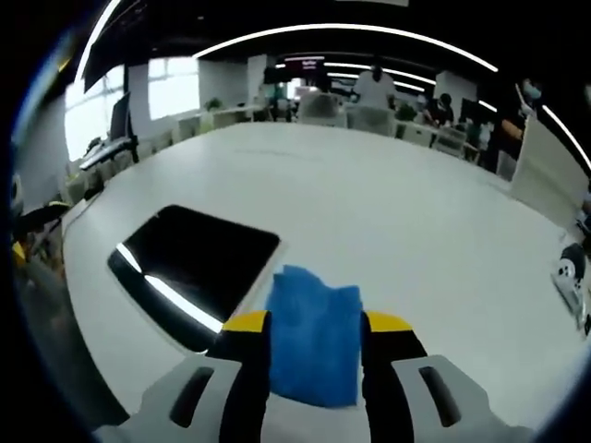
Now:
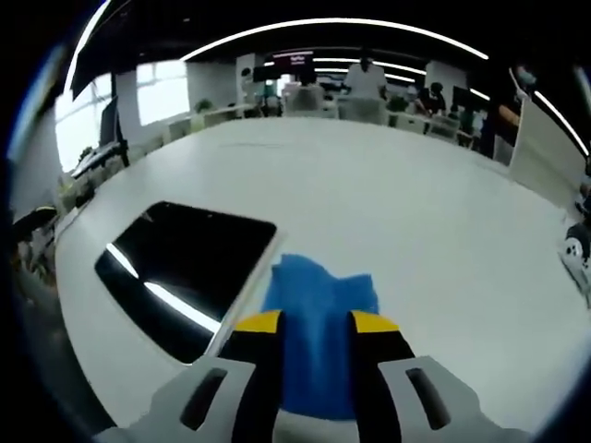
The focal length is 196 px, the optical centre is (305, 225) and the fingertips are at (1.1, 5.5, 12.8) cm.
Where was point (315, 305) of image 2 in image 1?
[310, 310]
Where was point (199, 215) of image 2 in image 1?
[208, 221]
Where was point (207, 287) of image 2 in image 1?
[213, 290]
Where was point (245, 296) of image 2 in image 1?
[249, 300]
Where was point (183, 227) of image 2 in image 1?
[193, 231]
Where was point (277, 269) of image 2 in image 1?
[278, 276]
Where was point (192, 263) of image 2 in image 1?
[201, 267]
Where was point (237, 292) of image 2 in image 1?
[243, 296]
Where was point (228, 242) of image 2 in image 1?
[235, 249]
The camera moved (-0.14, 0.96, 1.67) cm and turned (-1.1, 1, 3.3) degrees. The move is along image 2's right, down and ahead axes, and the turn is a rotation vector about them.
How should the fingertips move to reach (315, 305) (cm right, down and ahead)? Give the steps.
Same point in image 1: (310, 310)
Lens distortion: small
With the camera's turn undone = (310, 310) rotated by (1.1, -1, -3.3) degrees = (311, 305)
Shift in x = 311 - 315 = -4 px, too small to triangulate
Depth by eye: about 10.8 cm
Right of the camera: about 0.6 cm
Down from the camera: about 4.7 cm
From the fingertips = (right, down, depth) - fingertips = (0.6, 4.7, 10.8) - (1.1, 5.5, 12.8) = (-0.5, -0.8, -2.0) cm
If I closed now, would that point be between the fingertips? yes
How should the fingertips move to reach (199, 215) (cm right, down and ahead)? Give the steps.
Same point in image 1: (208, 221)
Lens distortion: too large to triangulate
Depth by eye: about 21.8 cm
Right of the camera: about -13.1 cm
Down from the camera: about -1.3 cm
From the fingertips = (right, down, depth) - fingertips = (-13.1, -1.3, 21.8) - (1.1, 5.5, 12.8) = (-14.2, -6.8, 9.0) cm
If I closed now, would that point be between the fingertips? no
